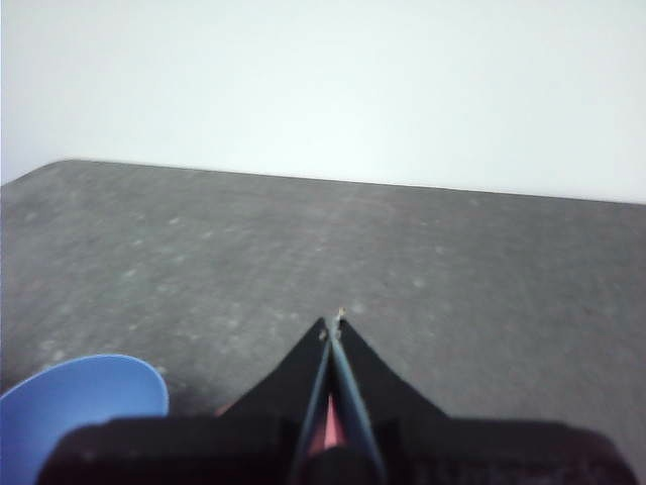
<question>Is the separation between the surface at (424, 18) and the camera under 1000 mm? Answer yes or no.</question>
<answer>Yes</answer>
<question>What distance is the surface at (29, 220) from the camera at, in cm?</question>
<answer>75.7 cm</answer>
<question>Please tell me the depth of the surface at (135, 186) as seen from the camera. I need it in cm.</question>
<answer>85.3 cm</answer>
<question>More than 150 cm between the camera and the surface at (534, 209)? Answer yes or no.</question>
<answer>No</answer>
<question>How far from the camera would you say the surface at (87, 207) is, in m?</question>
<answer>0.788 m</answer>
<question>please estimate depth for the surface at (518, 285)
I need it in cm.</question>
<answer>55.4 cm</answer>
